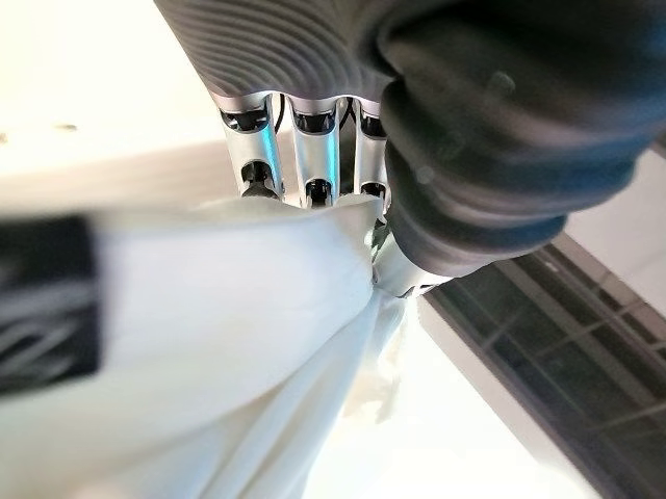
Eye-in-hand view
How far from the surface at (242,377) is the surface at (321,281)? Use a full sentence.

The Euclidean distance from the surface at (321,281) to the surface at (242,377) measures 3.8 cm.

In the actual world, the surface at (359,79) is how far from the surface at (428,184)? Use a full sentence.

The distance of the surface at (359,79) from the surface at (428,184) is about 2.5 cm.

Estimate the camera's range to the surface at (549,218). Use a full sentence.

From the lens, the surface at (549,218) is about 6.5 cm away.

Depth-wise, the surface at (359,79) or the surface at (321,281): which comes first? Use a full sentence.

Of the surface at (359,79) and the surface at (321,281), the shallower in depth is the surface at (359,79).

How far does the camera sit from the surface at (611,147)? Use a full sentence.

The camera depth at the surface at (611,147) is 4.5 cm.

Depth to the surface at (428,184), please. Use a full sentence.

The camera is separated from the surface at (428,184) by 6.0 cm.

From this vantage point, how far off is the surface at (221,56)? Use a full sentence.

The picture puts the surface at (221,56) at a depth of 6.6 cm.

